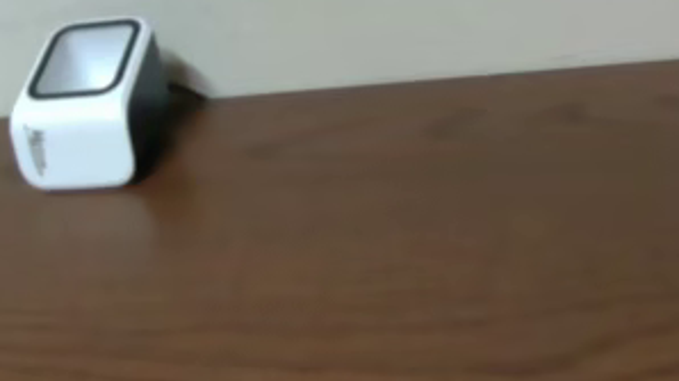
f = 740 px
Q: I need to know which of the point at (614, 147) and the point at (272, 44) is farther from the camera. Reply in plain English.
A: The point at (272, 44), I'd say.
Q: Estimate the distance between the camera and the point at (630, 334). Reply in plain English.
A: It's roughly 33.0 centimeters from the lens.
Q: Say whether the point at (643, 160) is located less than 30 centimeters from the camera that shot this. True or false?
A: False
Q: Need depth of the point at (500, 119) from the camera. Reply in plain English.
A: Looks like 52.3 centimeters.
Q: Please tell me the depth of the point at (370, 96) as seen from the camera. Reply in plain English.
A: It's 58.7 centimeters away.
